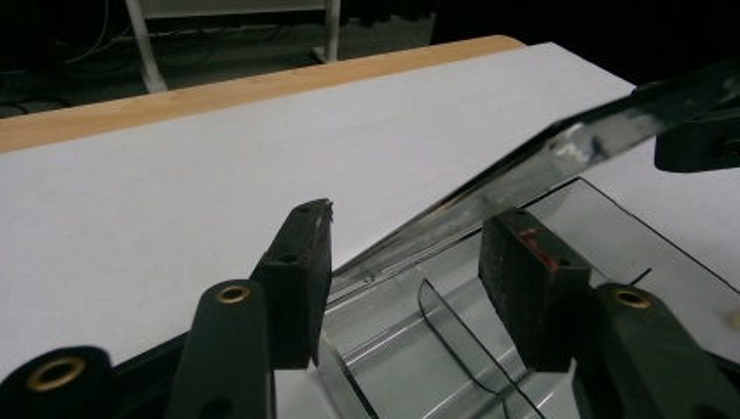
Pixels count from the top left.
the dividers located at (x=454, y=348) camera range: 188mm
distant one of the spot at (x=14, y=206), the spot at (x=391, y=400): The spot at (x=14, y=206)
3D dist the spot at (x=391, y=400) to the dividers located at (x=454, y=348): 41mm
the spot at (x=194, y=297) distance from lens: 189mm
the spot at (x=376, y=285) observed depth: 181mm
camera depth of the spot at (x=110, y=49): 1548mm
the spot at (x=164, y=166) depth (from camera): 248mm
the spot at (x=480, y=311) depth estimate: 205mm
